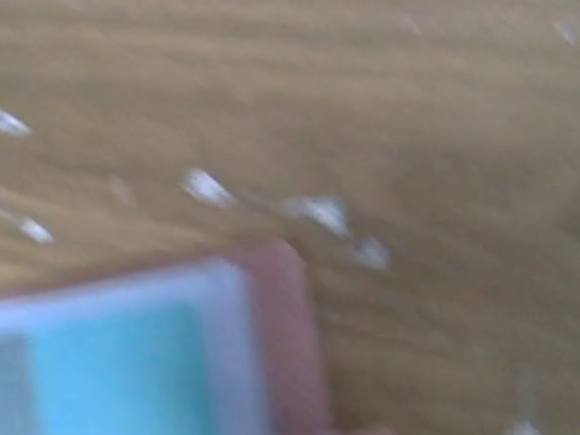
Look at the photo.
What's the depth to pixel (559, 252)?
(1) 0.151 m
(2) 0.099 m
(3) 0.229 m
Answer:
(1) 0.151 m
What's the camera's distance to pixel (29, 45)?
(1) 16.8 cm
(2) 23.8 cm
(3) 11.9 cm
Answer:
(1) 16.8 cm
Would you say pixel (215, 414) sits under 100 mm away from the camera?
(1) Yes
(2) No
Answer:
(2) No
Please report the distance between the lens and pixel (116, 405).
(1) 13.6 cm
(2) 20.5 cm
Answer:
(1) 13.6 cm
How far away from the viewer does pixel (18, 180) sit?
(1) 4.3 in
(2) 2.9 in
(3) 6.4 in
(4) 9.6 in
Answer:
(3) 6.4 in
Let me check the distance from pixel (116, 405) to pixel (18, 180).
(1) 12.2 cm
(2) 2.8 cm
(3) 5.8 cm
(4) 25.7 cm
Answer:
(3) 5.8 cm
